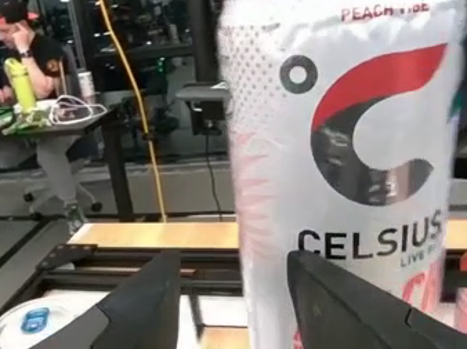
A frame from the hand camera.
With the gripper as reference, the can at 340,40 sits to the right.
